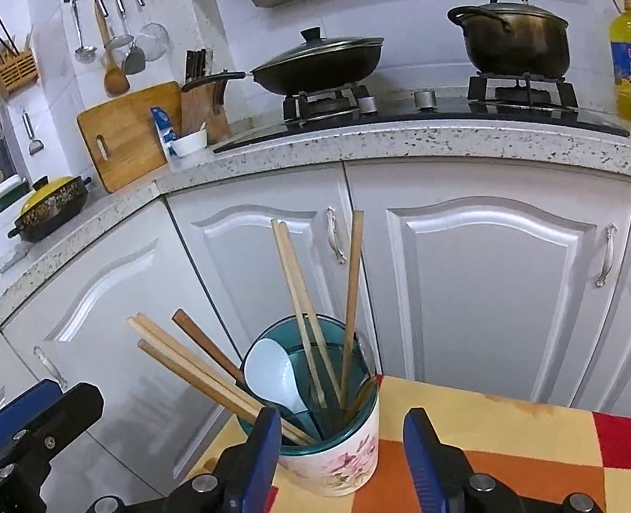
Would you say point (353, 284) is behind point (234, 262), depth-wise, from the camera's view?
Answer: No.
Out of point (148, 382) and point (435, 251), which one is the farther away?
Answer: point (148, 382)
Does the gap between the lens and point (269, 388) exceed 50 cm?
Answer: No.
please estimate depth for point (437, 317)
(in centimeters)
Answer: 58.8
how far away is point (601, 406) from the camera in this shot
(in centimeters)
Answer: 48.1
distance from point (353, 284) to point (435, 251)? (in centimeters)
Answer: 30.3
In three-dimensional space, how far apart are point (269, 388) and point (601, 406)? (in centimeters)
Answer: 69.9
